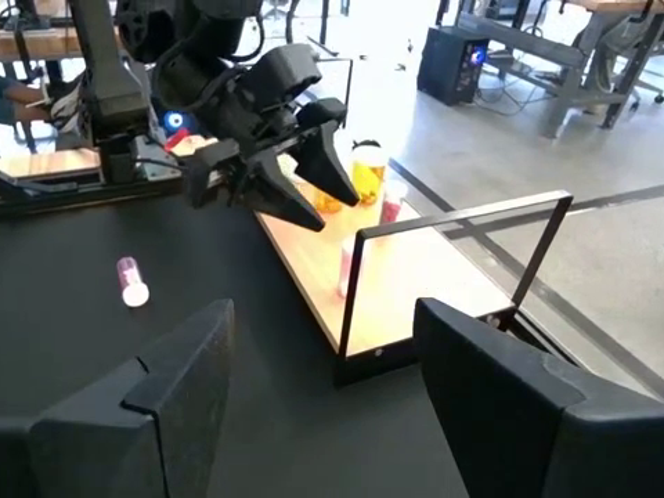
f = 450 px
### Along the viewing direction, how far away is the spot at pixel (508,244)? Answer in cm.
214.3 cm

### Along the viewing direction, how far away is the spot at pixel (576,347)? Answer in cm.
166.1 cm

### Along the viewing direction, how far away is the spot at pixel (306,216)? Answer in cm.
36.2 cm

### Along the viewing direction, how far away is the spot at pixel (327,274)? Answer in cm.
48.6 cm

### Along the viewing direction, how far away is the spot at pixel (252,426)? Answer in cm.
38.1 cm

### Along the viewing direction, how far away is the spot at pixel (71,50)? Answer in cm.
132.6 cm

